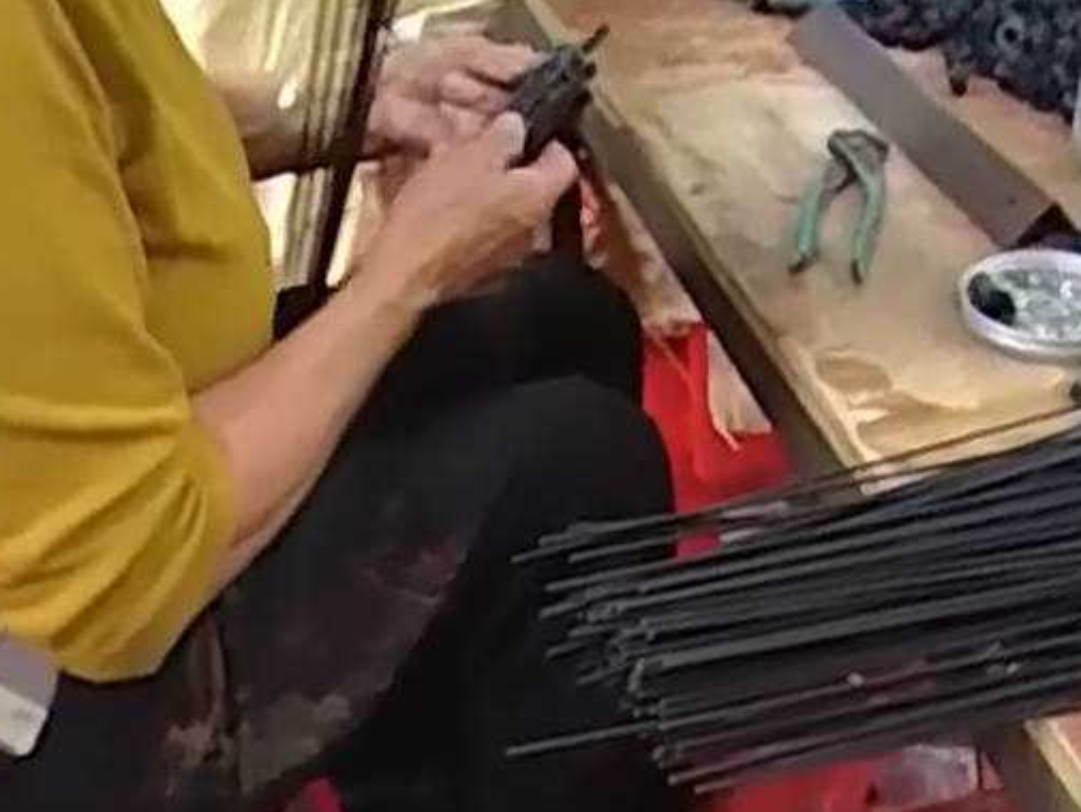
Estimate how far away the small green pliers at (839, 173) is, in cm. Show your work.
Opposite edges: (878, 133), (851, 280)
True size across the view: about 8.0 cm
Size in pixels = sqrt((878 - 851)^2 + (280 - 133)^2) = 149 px
Focal length: about 1540 px
Depth = focal length * true size / size in pixels = 1540 * 8.0 / 149 = 82.7 cm
